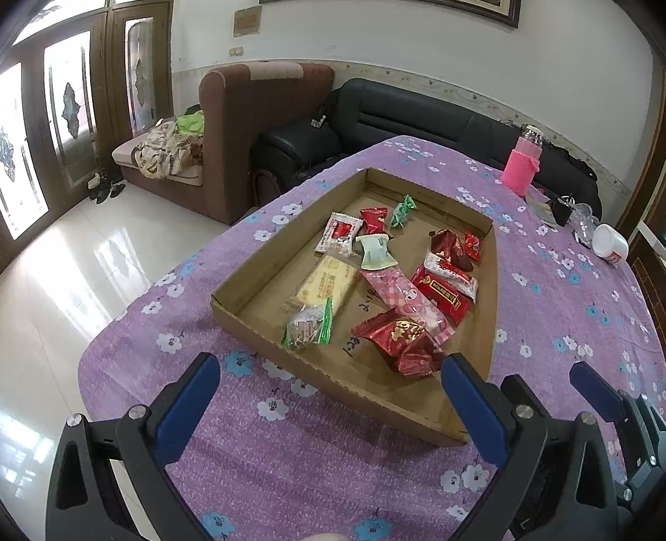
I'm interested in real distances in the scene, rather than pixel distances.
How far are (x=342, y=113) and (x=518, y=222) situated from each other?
1374 mm

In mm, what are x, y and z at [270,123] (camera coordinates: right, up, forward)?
(-337, 802, 1255)

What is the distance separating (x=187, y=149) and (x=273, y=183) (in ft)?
2.003

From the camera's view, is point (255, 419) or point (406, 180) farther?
point (406, 180)

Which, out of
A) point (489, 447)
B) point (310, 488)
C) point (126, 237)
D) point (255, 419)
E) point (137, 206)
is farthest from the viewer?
point (137, 206)

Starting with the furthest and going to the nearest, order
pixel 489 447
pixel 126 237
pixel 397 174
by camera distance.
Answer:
pixel 126 237 → pixel 397 174 → pixel 489 447

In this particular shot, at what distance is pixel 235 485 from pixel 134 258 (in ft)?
5.435

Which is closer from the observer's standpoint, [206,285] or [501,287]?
[206,285]

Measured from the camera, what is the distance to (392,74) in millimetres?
1378

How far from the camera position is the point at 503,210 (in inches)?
17.76

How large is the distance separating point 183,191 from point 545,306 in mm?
1805

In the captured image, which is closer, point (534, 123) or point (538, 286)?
point (538, 286)

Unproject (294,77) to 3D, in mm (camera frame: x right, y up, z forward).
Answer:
(-215, 1100, 1199)

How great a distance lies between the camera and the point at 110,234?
4.612ft

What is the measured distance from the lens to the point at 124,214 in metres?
1.571

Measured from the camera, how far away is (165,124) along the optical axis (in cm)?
178.8

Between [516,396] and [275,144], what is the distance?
4.491 ft

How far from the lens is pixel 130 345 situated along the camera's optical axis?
160mm

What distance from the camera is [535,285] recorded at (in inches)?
11.75

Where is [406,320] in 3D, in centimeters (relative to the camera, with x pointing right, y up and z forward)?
(5.6, -3.8, 19.4)

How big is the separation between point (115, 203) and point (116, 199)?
6.1 centimetres

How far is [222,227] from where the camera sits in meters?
1.499

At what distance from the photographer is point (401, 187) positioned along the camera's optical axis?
36.3 centimetres
